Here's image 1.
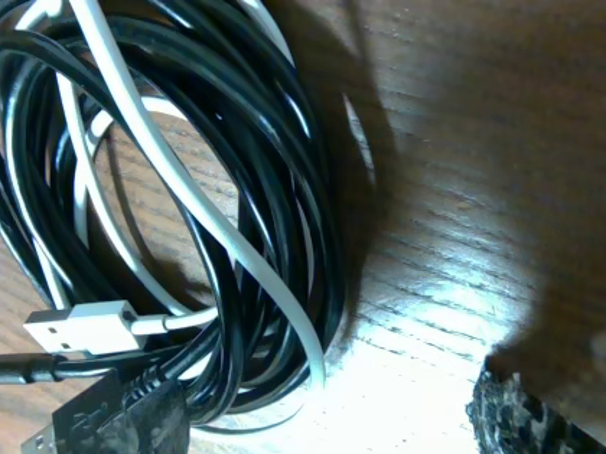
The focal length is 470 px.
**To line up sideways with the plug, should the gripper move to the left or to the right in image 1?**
left

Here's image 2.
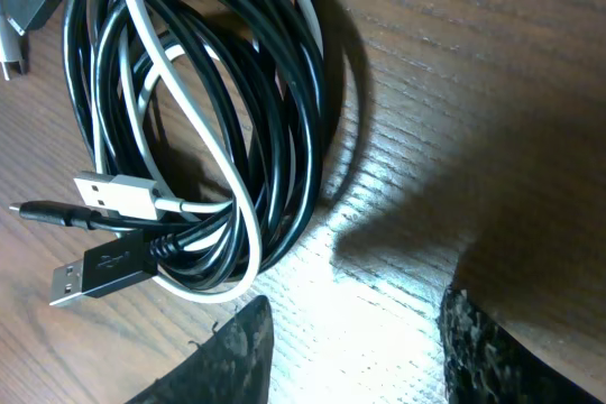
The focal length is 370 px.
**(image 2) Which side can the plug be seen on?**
left

